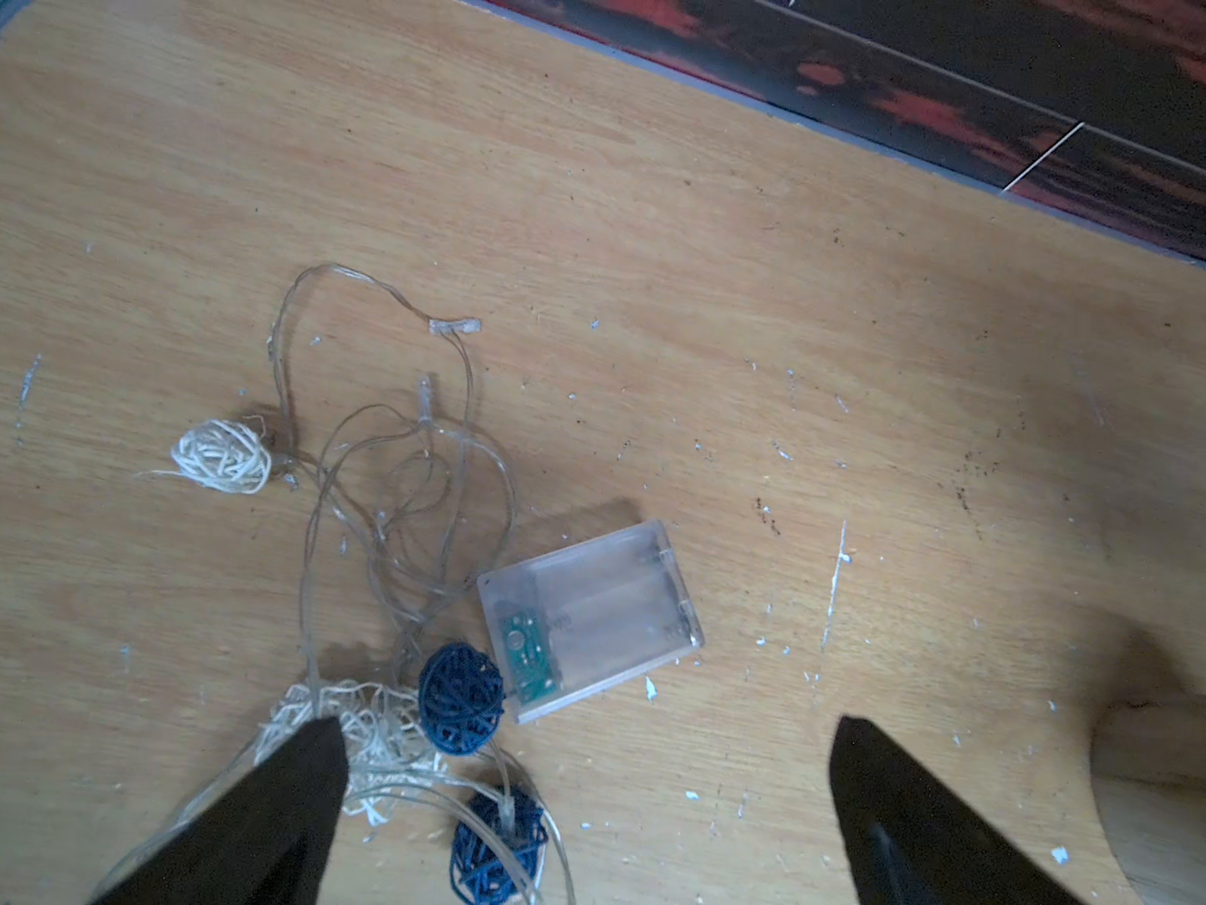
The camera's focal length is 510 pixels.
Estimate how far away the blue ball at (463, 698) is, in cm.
16.6
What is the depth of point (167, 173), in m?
0.238
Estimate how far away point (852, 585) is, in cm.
23.9
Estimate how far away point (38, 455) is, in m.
0.187
